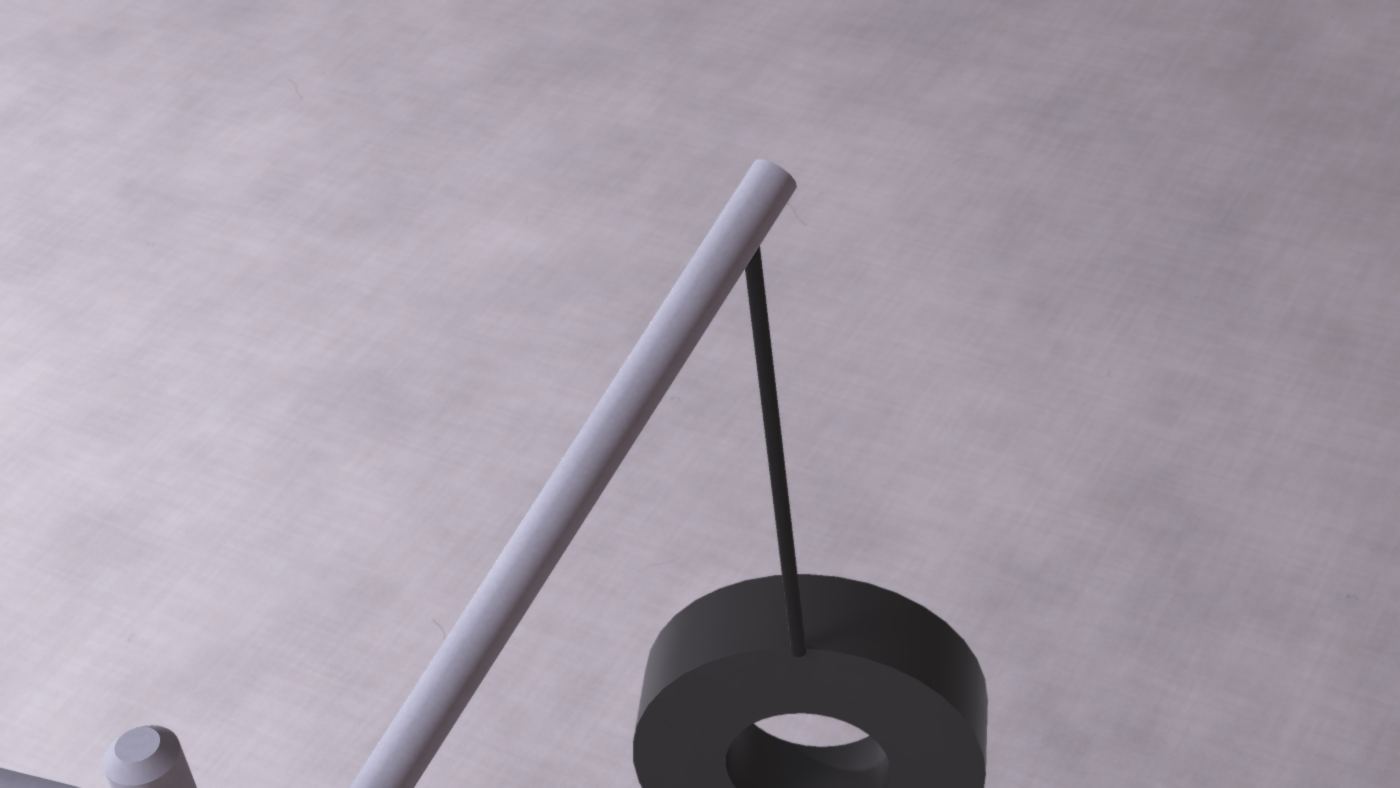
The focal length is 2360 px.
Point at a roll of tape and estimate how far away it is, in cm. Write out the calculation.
Position in the image: (840, 675)
Opposite edges: (643, 681), (984, 681)
Size in the image = 984 - 643 = 341 px
Actual size ~ 6.6 cm
Distance = focal length * actual size / size in the image = 2360 * 6.6 / 341 = 45.7 cm
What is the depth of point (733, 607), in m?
0.45
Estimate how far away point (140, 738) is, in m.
0.29
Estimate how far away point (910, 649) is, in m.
0.44
